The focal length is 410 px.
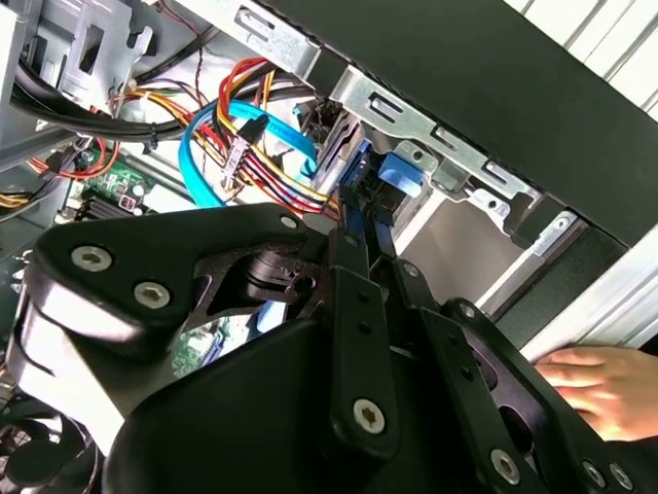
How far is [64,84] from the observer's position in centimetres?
23.4

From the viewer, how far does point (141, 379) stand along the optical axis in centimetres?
6.8

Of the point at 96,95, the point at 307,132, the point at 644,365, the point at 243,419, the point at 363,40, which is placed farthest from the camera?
the point at 644,365

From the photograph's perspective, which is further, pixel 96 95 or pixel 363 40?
pixel 96 95

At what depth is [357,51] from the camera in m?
0.119

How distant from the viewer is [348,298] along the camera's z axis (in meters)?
0.090

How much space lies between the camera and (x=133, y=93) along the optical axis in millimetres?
241

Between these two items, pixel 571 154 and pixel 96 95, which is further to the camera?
pixel 96 95

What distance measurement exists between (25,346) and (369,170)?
0.122 metres

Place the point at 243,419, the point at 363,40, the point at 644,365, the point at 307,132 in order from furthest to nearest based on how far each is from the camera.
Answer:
the point at 644,365 > the point at 307,132 > the point at 363,40 > the point at 243,419

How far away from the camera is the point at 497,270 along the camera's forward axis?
0.172m

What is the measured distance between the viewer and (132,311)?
0.065 metres

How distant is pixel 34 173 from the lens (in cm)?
31.3

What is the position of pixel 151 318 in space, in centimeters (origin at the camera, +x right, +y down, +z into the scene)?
(-2.9, 1.2, 6.6)

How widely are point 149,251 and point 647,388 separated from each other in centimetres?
47.5

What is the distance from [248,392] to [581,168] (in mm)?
128

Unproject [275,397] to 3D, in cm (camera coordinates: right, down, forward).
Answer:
(-0.9, 2.6, 6.8)

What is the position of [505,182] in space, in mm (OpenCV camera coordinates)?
(62, -22, 142)

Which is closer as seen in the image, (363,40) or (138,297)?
(138,297)

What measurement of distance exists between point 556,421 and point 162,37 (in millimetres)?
304

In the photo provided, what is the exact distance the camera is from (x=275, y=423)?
6.4 centimetres

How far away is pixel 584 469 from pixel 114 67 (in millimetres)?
270
